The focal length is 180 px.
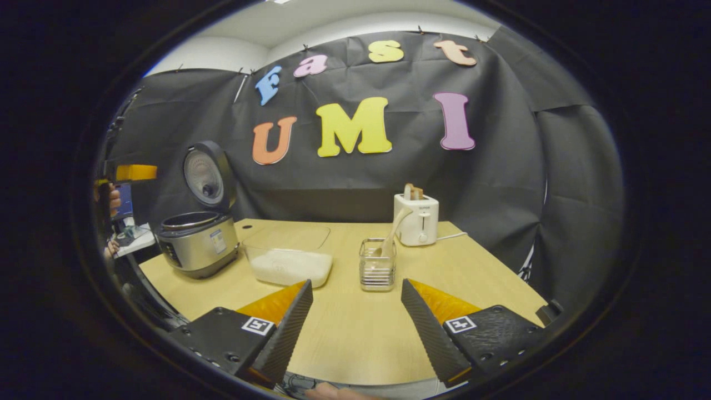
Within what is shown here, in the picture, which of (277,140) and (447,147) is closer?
(447,147)

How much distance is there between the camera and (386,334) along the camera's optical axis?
0.763 feet

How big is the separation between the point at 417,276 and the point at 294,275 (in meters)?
0.287

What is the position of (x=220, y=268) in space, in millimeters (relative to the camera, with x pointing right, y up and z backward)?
(-395, -176, -417)

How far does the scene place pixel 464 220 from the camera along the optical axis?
2.356ft

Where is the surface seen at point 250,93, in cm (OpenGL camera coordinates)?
(-71.9, 98.0, -82.9)

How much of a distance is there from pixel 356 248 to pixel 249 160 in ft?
2.934

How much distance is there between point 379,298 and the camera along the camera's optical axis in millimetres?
336

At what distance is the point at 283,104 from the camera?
826mm

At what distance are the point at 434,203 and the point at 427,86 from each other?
0.625 m

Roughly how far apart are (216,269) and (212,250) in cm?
6.8

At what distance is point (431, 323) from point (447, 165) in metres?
0.754

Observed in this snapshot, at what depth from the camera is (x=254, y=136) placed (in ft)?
2.996

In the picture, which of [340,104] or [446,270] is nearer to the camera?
[446,270]

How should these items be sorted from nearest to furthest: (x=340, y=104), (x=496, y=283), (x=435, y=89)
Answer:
(x=496, y=283)
(x=435, y=89)
(x=340, y=104)

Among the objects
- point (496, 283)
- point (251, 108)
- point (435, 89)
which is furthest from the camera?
point (251, 108)

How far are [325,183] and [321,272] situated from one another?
1.865ft

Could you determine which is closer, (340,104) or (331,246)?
(331,246)

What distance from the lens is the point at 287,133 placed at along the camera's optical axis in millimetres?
854

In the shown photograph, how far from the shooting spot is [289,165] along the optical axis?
880mm

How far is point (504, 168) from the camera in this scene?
0.556 m

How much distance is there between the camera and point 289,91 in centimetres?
79.5

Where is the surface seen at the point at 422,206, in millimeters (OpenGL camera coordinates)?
(215, 35, -533)
